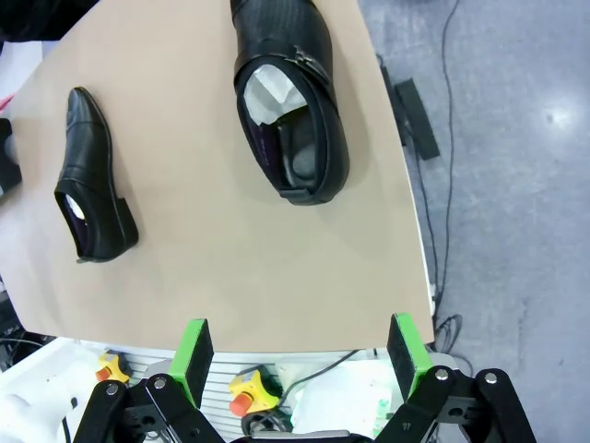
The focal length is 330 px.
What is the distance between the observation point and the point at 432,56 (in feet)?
3.331

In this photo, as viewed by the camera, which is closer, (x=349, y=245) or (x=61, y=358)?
(x=349, y=245)

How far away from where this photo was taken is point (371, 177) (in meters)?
0.335

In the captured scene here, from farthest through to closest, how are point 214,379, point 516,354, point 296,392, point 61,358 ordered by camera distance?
point 516,354 → point 61,358 → point 214,379 → point 296,392

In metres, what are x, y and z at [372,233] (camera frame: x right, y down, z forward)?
(0.083, 0.005, 0.351)

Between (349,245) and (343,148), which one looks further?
(349,245)

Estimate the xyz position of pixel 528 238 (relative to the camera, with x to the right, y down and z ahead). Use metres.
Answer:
(0.886, 0.039, 1.057)

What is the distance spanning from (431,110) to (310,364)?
951 millimetres

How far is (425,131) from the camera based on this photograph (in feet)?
3.612

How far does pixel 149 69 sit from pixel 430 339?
496 mm

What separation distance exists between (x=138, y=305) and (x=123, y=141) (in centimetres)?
27.2

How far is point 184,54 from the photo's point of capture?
362mm

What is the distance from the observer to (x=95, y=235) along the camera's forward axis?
39.3 centimetres

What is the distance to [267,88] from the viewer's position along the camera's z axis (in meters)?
0.264

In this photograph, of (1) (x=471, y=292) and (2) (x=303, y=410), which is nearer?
(2) (x=303, y=410)

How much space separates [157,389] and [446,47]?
4.179 ft

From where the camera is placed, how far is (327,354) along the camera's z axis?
1.826ft

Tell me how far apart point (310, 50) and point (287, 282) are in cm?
26.3

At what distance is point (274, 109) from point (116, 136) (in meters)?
0.285

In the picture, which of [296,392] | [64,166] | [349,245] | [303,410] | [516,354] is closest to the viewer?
[349,245]

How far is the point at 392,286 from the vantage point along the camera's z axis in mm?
361

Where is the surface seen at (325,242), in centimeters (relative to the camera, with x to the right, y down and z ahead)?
(3.4, 1.6, 37.2)

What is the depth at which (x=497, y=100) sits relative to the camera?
3.203 feet
